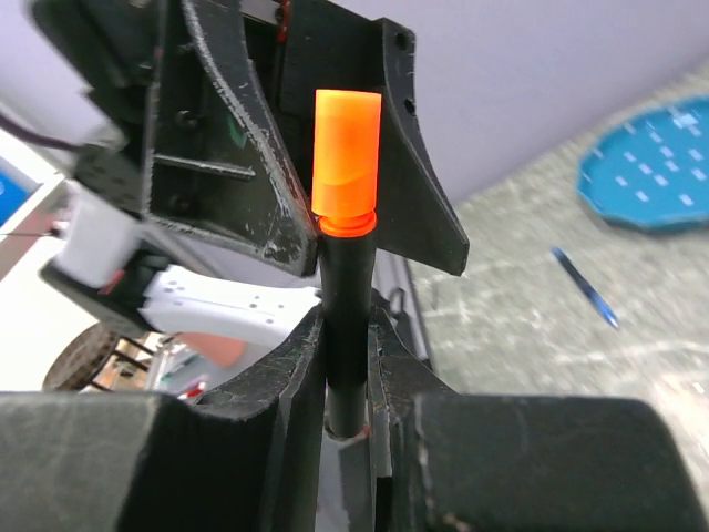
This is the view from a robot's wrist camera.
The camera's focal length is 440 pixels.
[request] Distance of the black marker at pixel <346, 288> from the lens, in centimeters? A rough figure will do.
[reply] Approx. 12 centimeters
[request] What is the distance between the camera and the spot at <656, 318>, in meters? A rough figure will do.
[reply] Approx. 0.39 meters
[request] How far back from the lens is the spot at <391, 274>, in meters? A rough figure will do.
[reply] Approx. 0.64 meters
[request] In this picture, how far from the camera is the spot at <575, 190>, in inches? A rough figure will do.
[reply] Approx. 21 inches
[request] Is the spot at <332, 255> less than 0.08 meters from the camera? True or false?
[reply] False
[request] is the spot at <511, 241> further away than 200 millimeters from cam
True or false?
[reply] True
